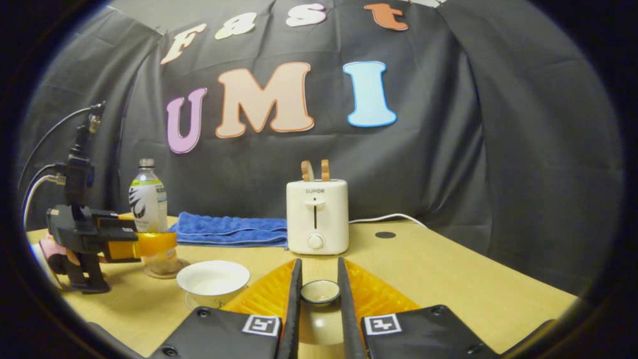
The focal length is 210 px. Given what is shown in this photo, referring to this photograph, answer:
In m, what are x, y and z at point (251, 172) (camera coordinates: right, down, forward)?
(-0.267, -0.032, 0.767)

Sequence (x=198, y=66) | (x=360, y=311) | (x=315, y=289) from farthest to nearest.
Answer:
(x=198, y=66) → (x=315, y=289) → (x=360, y=311)

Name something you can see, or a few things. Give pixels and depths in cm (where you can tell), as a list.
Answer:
- bench (436, 275): 28.2 cm
- lid (320, 291): 11.6 cm
- uncovered teacup (213, 281)

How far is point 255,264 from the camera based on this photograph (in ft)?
1.230

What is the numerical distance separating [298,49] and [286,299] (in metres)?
0.945

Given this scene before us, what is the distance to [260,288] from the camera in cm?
9.8

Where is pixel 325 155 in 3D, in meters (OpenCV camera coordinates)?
(0.026, -0.100, 0.744)

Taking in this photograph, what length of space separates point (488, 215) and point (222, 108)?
1.262m

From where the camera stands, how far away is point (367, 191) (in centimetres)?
71.6

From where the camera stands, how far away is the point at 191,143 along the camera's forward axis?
0.777 meters

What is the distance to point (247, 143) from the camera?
75.8cm

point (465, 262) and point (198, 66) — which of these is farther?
point (198, 66)

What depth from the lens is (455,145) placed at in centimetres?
65.5

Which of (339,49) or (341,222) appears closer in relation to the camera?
(341,222)

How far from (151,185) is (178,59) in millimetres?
1111

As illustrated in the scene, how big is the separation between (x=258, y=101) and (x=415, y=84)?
0.642 m

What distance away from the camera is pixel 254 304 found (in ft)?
0.265

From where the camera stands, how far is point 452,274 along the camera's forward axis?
0.269m
